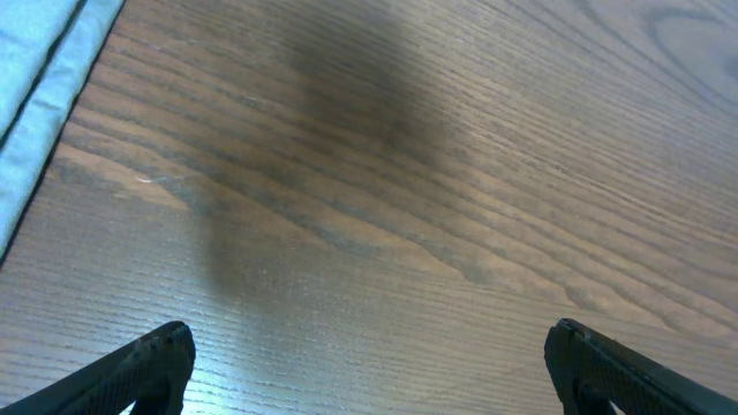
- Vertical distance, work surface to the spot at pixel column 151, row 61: 0 cm
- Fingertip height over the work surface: 11 cm
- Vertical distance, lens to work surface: 21 cm
